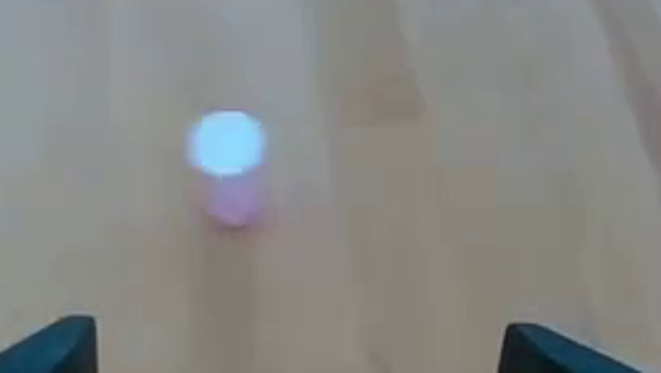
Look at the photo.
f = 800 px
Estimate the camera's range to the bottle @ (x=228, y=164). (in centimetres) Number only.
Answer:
28.7
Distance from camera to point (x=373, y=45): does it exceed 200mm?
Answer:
Yep.
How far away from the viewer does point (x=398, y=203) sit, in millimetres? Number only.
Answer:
357
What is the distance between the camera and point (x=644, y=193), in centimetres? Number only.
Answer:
37.0
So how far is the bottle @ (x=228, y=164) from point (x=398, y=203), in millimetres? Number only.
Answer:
98
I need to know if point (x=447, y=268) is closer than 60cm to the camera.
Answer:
Yep.
